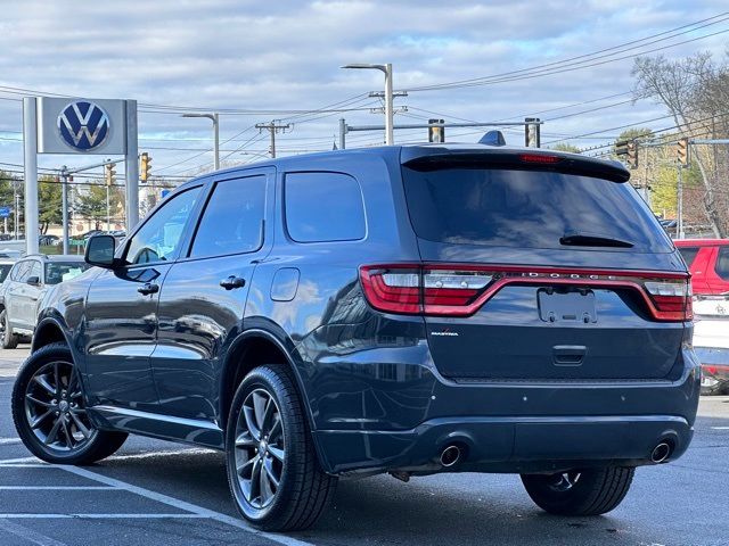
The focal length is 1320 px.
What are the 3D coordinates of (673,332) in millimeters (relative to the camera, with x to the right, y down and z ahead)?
(1457, 282, 6207)

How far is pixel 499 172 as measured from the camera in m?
6.16

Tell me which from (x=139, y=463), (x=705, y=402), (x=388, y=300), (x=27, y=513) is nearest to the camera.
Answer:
(x=388, y=300)

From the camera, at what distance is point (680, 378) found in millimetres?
6199

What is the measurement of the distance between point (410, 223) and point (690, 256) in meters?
18.7

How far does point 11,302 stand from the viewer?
24188 mm

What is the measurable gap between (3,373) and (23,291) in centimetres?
682

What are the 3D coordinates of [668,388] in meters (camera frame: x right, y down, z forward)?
(1.41, 0.54, 6.12)

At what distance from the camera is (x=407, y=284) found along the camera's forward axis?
18.6 ft

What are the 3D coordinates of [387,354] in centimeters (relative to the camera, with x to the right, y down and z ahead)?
(10, 35, 564)

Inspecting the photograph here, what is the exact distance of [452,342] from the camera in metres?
5.66

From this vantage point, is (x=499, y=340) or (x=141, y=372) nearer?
(x=499, y=340)

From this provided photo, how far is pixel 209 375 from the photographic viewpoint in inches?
271

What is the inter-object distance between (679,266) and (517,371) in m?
1.12

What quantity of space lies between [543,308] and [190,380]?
7.07ft

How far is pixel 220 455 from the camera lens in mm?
9203

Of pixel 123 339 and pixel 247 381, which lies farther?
pixel 123 339

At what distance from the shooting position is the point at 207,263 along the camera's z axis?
7.11 metres

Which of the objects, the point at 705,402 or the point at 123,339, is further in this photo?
the point at 705,402

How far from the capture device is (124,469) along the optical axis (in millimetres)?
8531

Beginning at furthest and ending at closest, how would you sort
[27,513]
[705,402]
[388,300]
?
[705,402], [27,513], [388,300]

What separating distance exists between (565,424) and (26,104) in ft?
111

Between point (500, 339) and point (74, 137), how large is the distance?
33713 millimetres
